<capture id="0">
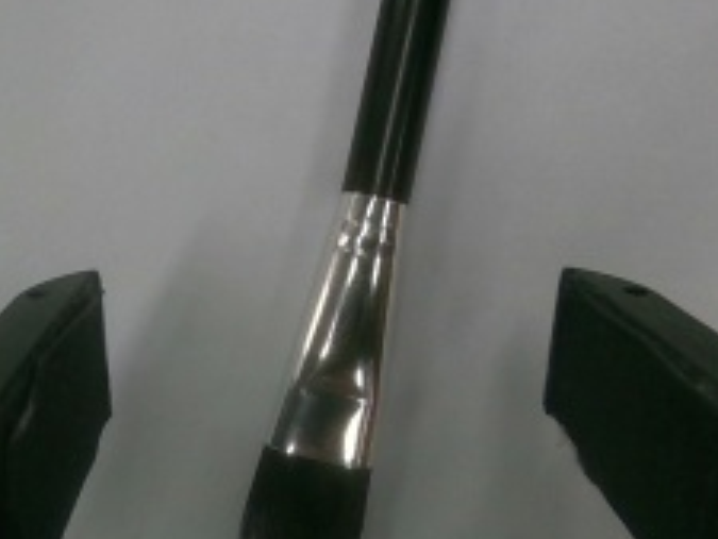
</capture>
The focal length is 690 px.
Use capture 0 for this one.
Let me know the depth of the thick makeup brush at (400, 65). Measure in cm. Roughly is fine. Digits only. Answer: 12
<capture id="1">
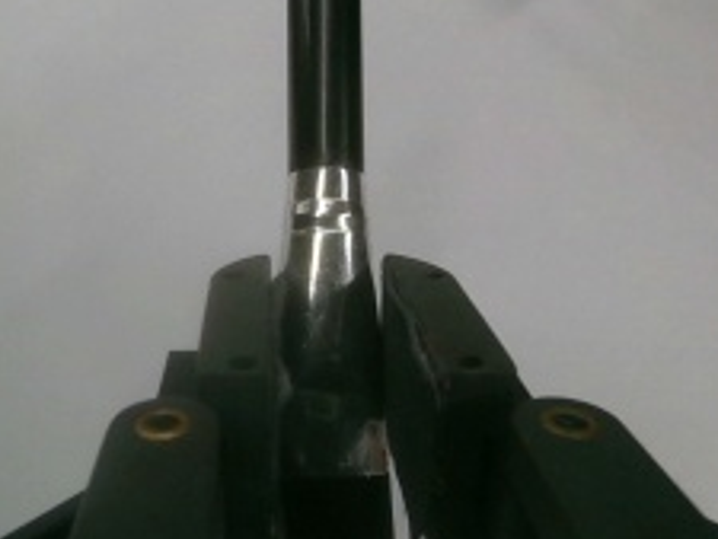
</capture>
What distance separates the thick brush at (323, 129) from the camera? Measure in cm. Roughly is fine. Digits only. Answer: 9
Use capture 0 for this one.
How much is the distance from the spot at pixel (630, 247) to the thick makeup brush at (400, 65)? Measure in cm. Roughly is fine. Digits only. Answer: 5
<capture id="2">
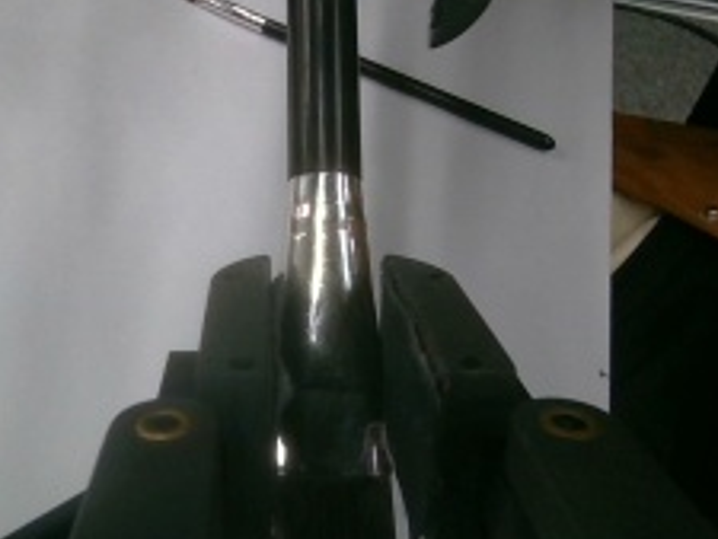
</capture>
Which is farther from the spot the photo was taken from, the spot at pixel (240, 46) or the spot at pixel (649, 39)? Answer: spot at pixel (649, 39)
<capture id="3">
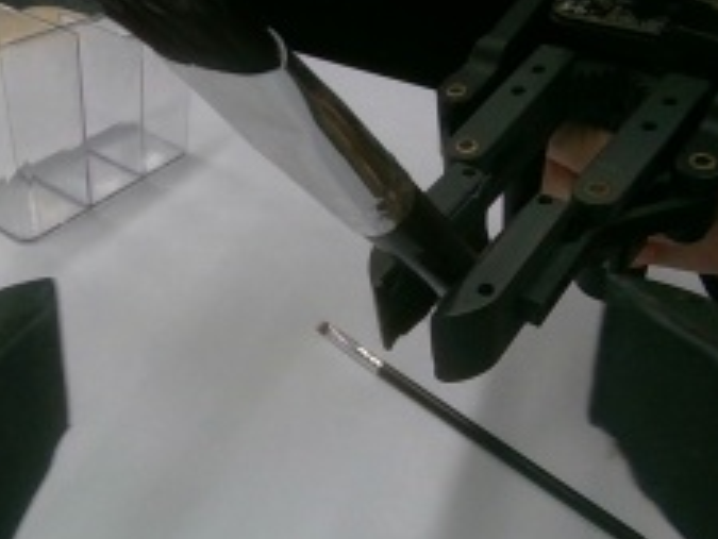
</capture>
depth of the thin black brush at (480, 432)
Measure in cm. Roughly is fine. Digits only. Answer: 28
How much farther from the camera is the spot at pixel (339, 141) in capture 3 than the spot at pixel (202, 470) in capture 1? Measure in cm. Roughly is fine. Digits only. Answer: 2
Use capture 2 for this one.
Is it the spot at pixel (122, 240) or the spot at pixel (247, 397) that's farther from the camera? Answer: spot at pixel (122, 240)
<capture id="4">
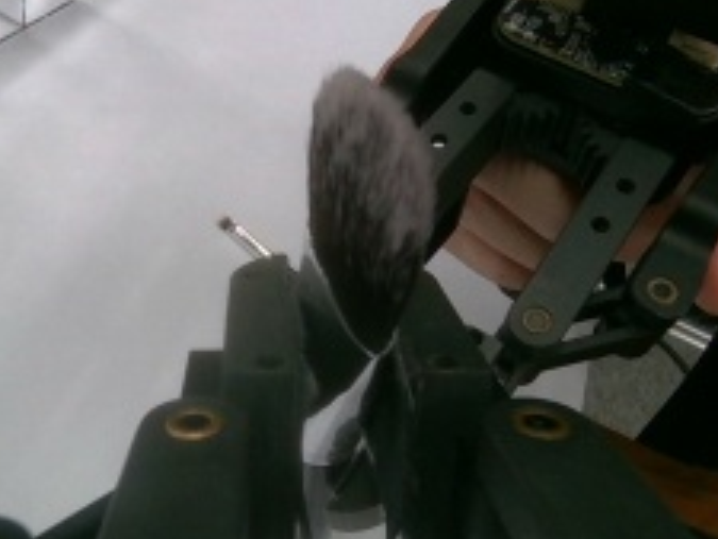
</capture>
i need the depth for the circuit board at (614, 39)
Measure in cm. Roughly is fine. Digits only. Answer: 15
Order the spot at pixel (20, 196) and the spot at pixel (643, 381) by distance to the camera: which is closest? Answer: spot at pixel (20, 196)
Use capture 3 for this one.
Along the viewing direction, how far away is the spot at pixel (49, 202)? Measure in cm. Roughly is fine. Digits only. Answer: 32
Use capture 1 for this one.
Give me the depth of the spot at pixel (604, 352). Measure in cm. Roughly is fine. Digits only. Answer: 23
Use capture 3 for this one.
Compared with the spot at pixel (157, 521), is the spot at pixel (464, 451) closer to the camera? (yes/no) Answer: no
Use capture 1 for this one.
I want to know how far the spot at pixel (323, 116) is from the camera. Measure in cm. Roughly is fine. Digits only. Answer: 9
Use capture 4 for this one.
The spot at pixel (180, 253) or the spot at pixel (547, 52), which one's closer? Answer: spot at pixel (547, 52)
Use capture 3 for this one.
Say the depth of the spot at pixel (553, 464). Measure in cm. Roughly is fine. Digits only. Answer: 28
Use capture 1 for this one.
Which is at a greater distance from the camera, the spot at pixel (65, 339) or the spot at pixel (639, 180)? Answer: spot at pixel (639, 180)
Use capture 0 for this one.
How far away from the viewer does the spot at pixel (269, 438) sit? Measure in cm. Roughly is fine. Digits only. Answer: 12
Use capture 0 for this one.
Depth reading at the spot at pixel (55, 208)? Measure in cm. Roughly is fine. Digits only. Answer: 12
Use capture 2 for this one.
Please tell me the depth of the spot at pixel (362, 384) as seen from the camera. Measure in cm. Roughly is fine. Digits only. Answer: 9
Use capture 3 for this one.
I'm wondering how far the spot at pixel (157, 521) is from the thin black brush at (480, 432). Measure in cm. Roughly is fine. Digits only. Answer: 13
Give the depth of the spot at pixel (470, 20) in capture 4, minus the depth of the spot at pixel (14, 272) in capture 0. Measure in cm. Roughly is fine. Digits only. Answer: 4
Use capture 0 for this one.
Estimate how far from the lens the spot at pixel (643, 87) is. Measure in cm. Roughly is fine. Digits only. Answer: 13
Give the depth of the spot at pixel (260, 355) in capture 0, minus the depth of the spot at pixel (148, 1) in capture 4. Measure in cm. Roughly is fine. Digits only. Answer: -24
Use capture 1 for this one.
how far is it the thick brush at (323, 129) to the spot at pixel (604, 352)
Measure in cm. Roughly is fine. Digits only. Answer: 17
